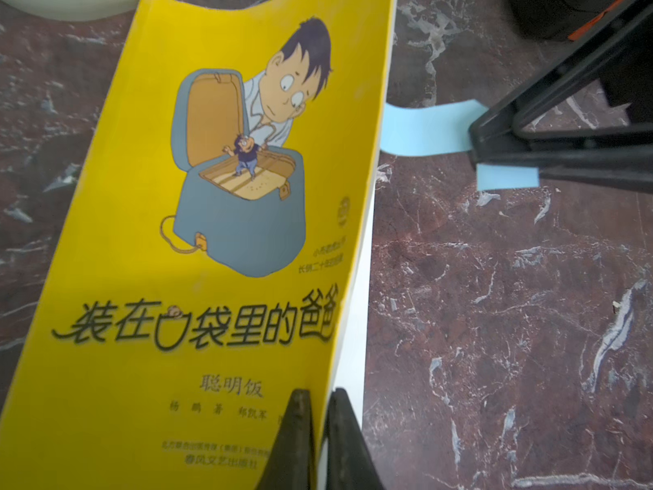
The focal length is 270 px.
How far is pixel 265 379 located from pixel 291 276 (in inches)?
1.51

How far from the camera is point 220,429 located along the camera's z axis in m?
0.10

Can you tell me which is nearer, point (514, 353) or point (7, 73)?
point (7, 73)

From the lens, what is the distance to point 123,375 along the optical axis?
0.337ft

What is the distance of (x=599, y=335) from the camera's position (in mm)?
227

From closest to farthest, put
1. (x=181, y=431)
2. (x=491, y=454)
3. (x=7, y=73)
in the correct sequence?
(x=181, y=431)
(x=7, y=73)
(x=491, y=454)

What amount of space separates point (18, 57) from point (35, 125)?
0.03m

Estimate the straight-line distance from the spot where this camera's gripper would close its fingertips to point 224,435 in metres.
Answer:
0.04

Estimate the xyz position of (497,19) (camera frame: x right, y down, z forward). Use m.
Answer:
(0.160, -0.199, 0.263)

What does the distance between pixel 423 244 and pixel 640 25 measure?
12.0cm

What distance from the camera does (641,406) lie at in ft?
0.74

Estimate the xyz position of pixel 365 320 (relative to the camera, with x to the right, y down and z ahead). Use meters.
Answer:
(0.022, 0.040, 0.158)

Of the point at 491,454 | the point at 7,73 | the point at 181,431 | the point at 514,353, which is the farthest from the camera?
the point at 514,353

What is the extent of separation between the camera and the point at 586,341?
220mm

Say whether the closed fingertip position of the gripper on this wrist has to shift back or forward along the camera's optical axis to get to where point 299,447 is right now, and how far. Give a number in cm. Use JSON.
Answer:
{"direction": "back", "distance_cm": 2.8}

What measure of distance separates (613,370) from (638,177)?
0.695ft

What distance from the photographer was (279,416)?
0.10 metres

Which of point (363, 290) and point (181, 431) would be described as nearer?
point (181, 431)

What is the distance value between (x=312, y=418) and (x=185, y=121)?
13.6 cm

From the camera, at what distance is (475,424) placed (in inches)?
6.75

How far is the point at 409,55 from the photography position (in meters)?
0.21

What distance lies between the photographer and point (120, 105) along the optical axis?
128mm

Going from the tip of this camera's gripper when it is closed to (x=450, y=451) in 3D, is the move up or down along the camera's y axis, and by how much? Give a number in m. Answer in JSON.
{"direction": "down", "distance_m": 0.062}

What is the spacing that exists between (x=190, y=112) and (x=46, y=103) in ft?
0.22

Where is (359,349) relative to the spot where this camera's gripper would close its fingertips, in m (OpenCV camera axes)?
(0.021, 0.004, 0.058)

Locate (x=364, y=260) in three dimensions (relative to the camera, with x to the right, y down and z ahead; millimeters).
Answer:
(23, 9, 166)

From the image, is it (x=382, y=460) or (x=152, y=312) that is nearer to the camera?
(x=152, y=312)
